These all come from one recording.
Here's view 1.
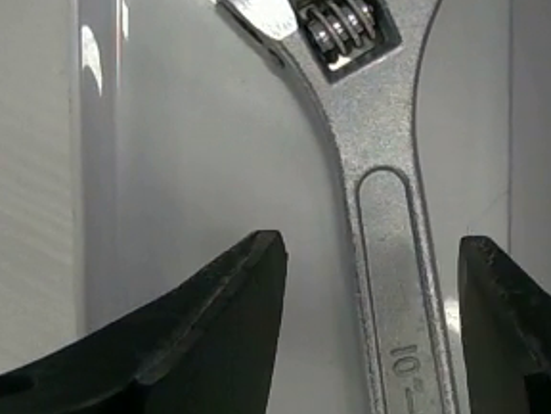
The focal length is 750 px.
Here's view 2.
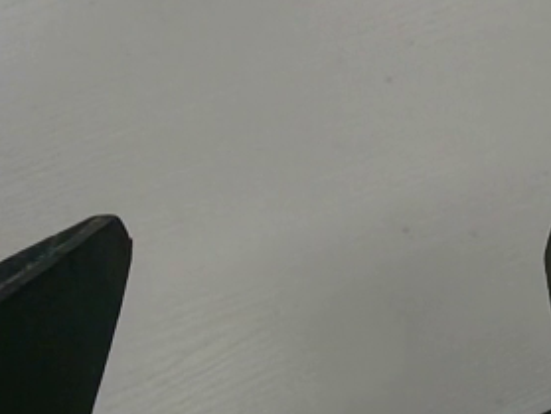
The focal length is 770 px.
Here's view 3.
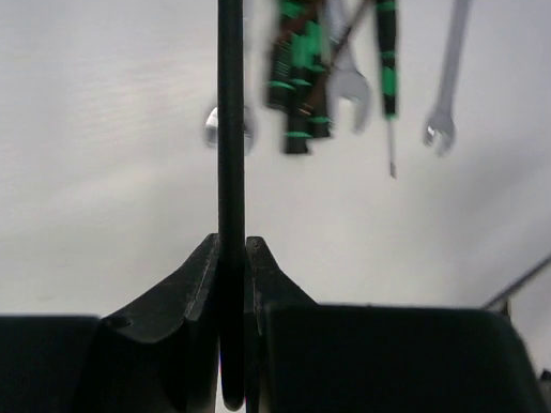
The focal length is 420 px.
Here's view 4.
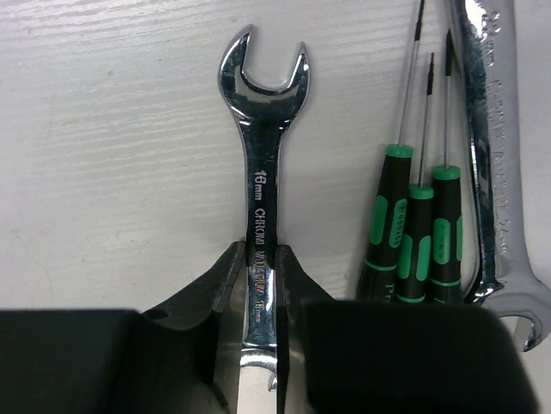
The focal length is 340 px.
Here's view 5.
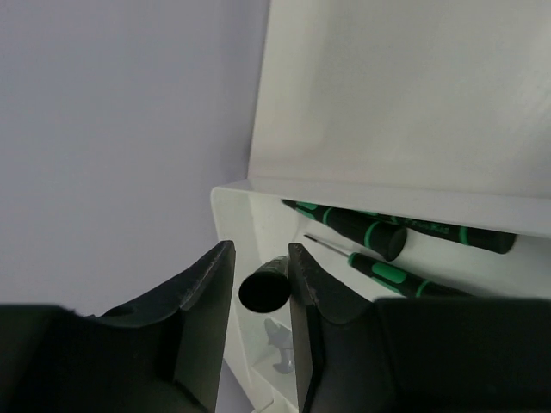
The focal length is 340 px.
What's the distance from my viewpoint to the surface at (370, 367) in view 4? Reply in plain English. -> Roughly 1.2 inches from the viewpoint.
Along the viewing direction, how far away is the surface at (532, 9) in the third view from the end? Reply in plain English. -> Approximately 17.8 inches.
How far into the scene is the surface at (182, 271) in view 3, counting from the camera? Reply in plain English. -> About 4.2 inches from the camera.
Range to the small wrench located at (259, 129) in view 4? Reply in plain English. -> It's roughly 4.9 inches from the lens.
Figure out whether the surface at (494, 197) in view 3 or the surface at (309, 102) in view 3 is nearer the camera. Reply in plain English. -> The nearer one is the surface at (309, 102) in view 3.
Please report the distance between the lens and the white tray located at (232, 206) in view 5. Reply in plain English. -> Close to 11.4 inches.
